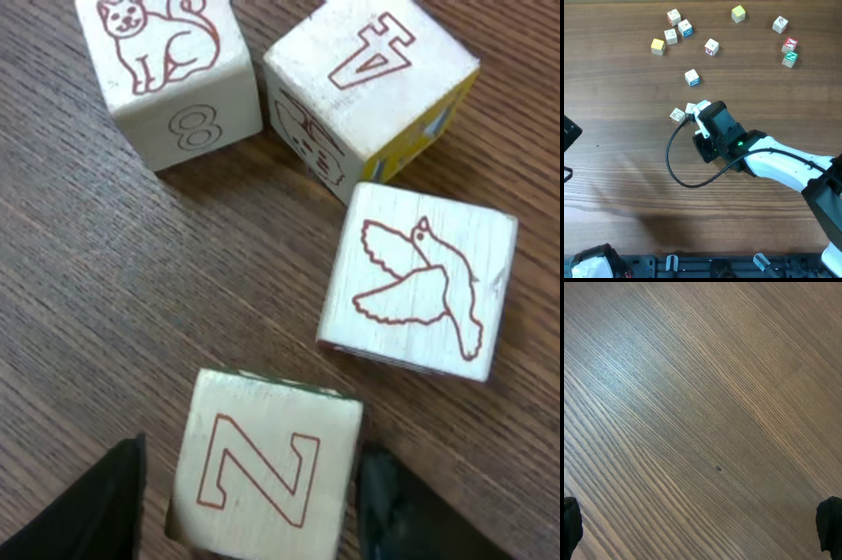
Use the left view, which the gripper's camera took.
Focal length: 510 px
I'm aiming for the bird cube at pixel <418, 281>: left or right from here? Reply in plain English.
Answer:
In the photo, the bird cube at pixel <418, 281> is found to the right of the gripper.
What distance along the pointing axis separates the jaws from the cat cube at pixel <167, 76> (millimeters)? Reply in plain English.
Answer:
The fingertips would draw even with the cat cube at pixel <167, 76> after a forward move of 35 mm.
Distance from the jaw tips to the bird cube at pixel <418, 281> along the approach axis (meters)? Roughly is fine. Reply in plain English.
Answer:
The fingertips would draw even with the bird cube at pixel <418, 281> after a forward move of 0.01 m.
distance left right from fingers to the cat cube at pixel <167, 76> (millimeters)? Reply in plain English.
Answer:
The lateral shift required before the jaws line up with the cat cube at pixel <167, 76> is 17 mm to the left.
